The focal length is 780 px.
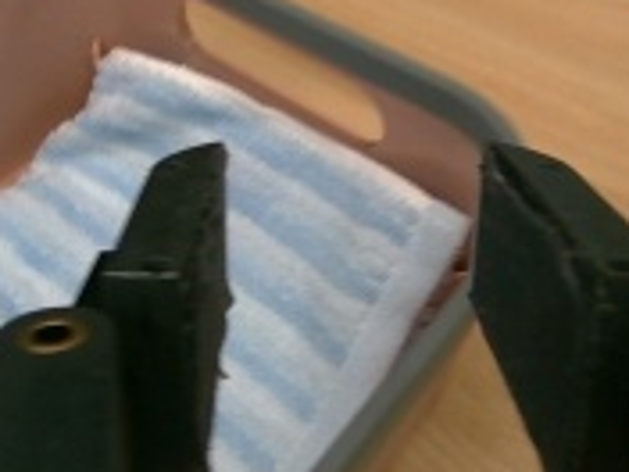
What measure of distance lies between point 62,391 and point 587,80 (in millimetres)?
297

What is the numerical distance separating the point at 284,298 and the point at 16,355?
0.530 ft

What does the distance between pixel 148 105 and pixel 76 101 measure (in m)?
0.05

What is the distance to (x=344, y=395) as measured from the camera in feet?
0.69

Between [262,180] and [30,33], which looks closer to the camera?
[262,180]

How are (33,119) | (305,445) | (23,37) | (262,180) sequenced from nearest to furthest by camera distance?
(305,445) → (262,180) → (23,37) → (33,119)

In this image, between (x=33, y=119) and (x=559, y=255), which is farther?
(x=33, y=119)

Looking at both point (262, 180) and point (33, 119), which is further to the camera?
point (33, 119)

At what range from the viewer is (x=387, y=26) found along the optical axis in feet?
1.12

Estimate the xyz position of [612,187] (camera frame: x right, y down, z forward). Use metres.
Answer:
(0.108, -0.018, 0.285)

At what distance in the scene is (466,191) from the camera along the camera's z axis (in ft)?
0.66

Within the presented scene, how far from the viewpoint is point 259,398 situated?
0.22 m

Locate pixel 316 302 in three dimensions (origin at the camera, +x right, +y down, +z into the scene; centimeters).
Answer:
(0.0, 1.8, 22.3)

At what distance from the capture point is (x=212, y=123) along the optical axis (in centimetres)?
25.2

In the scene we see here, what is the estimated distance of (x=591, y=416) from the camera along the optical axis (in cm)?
7.9

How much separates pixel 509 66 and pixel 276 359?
17.5 cm

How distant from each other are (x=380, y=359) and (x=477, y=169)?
56 mm

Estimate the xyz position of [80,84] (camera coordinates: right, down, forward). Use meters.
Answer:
(-0.089, -0.058, 0.289)

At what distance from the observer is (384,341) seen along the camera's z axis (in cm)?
20.9

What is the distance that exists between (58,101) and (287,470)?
0.17 metres

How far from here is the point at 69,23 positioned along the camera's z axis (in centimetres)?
26.9

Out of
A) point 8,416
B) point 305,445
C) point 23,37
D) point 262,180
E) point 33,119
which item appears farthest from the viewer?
point 33,119

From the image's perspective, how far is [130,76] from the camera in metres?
0.26
